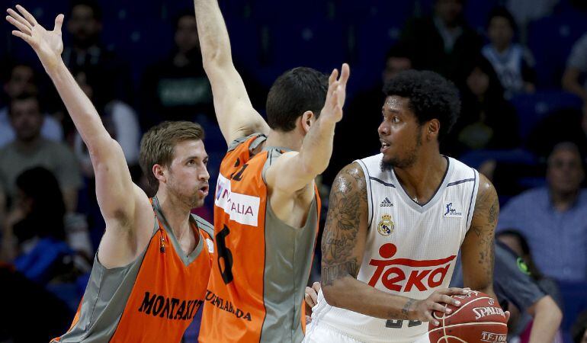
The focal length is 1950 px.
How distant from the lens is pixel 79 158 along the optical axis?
722 inches

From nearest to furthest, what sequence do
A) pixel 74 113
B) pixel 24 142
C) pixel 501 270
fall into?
pixel 74 113 < pixel 501 270 < pixel 24 142

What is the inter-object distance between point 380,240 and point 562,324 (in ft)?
18.4

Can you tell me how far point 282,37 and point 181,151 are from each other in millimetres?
11173

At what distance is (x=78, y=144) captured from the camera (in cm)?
1839

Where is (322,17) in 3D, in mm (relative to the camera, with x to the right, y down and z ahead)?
(305, -1646, 20828)

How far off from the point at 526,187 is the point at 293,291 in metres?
8.88

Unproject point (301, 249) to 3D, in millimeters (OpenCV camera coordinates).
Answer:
(37, 364, 9102)

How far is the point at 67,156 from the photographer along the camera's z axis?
58.3 ft

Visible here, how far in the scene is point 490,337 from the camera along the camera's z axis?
27.9 ft

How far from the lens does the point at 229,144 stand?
10070 millimetres

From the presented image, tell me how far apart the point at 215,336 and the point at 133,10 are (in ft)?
41.0

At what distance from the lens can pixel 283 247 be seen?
8992 mm

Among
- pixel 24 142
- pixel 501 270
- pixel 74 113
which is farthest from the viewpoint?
pixel 24 142

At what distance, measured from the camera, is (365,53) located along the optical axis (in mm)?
20625

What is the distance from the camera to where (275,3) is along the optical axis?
2133cm

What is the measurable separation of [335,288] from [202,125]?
375 inches

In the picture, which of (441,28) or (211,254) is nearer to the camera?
(211,254)

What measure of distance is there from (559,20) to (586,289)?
6.59 metres

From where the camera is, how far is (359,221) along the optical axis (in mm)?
9234

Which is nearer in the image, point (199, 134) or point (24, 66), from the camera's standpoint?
point (199, 134)

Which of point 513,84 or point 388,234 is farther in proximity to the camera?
point 513,84

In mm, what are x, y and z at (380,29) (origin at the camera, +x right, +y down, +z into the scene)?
(918, -1508, 20719)
